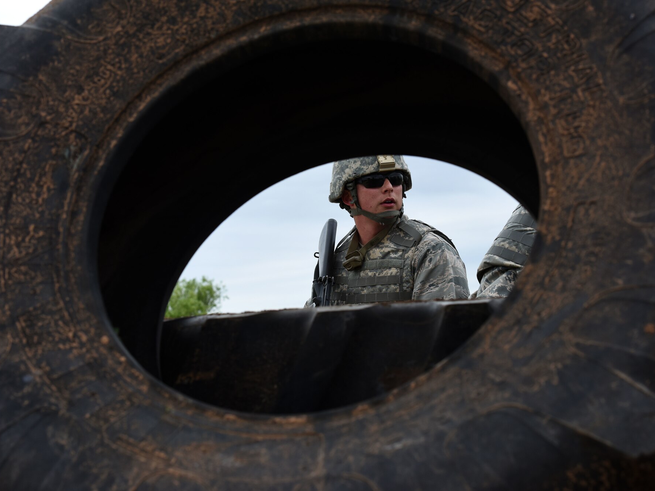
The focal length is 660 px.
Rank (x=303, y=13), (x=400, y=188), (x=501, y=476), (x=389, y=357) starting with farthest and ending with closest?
(x=400, y=188)
(x=389, y=357)
(x=303, y=13)
(x=501, y=476)

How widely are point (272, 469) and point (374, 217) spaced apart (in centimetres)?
386

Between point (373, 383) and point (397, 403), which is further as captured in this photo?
point (373, 383)

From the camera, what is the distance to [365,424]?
113 cm

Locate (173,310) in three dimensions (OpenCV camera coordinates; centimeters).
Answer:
(-407, 174, 1755)

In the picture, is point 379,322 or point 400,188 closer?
point 379,322

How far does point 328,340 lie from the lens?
181 centimetres

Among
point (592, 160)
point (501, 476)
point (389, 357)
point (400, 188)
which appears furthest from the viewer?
point (400, 188)

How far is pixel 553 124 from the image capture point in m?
1.25

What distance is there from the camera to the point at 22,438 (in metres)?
1.21

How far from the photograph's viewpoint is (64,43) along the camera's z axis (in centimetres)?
153

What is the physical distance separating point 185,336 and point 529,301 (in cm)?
122

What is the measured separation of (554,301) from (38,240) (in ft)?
3.42

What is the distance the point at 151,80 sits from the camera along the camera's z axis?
4.91 feet

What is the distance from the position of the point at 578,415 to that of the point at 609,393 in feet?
0.19

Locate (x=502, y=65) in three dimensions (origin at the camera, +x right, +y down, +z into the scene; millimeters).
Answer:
(352, -361, 1316)

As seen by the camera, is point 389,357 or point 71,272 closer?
point 71,272

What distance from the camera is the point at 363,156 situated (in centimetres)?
224

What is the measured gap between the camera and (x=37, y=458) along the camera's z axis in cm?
119

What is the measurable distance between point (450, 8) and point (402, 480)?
933 millimetres

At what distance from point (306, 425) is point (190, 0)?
984mm

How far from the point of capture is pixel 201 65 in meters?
1.49

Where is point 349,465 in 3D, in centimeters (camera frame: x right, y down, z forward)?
(4, 35, 106)
